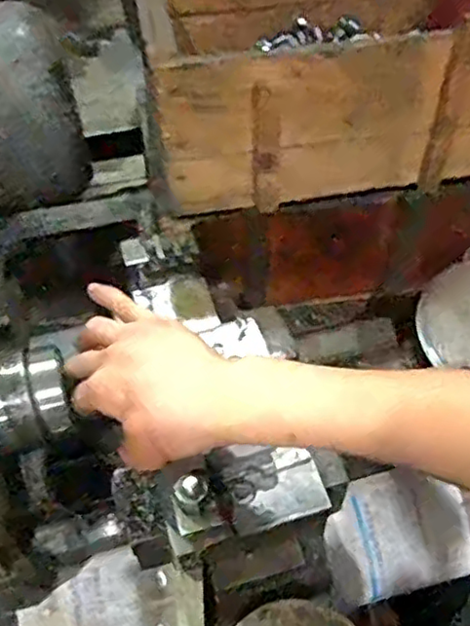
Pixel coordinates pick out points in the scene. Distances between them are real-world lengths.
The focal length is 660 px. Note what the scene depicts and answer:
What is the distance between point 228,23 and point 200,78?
24.3cm

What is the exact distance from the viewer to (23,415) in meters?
0.44

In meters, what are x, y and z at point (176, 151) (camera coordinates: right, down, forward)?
(-0.051, -0.141, 0.608)

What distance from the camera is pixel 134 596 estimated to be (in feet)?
1.86

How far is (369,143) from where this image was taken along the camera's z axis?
63.0cm

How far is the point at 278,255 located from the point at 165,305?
183 mm

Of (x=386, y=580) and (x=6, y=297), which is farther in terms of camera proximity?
(x=6, y=297)

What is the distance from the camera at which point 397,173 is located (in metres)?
0.67

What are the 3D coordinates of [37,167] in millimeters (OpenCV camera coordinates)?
(-196, -142, 696)

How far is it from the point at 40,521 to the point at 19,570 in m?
0.04

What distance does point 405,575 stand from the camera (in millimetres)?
589

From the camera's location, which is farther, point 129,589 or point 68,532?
point 129,589

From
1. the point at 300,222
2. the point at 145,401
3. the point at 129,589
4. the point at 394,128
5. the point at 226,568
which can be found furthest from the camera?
the point at 300,222

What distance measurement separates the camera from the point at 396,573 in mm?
589

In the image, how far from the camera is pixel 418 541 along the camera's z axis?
59.8 cm

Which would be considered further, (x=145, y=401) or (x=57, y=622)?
(x=57, y=622)

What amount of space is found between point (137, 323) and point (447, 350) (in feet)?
1.01

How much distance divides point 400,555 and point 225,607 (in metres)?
0.23

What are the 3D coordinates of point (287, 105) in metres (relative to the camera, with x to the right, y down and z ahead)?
(0.045, -0.173, 0.580)

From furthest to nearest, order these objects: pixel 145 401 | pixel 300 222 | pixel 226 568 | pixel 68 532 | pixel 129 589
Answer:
pixel 300 222 > pixel 129 589 > pixel 68 532 > pixel 226 568 > pixel 145 401

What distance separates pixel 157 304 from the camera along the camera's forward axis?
0.60 meters

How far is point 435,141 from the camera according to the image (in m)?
0.65

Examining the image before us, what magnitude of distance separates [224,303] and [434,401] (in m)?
0.33
